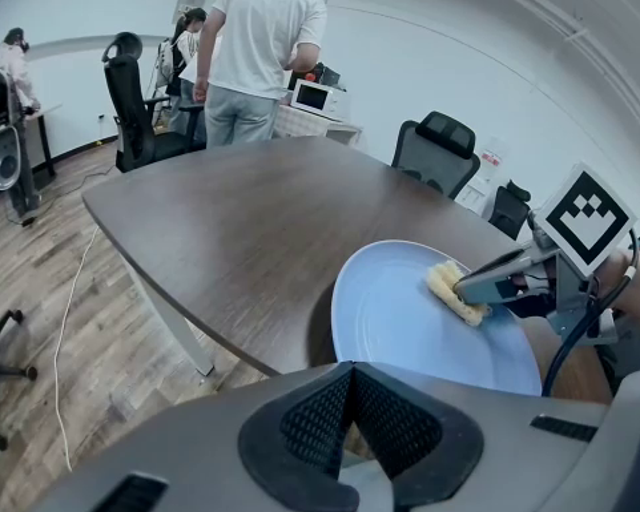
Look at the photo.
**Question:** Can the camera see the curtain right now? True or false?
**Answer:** False.

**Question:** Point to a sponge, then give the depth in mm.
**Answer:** column 446, row 290, 207 mm

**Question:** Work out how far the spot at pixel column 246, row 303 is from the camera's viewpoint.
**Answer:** Maybe 169 mm.

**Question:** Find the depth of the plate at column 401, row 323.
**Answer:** 185 mm.

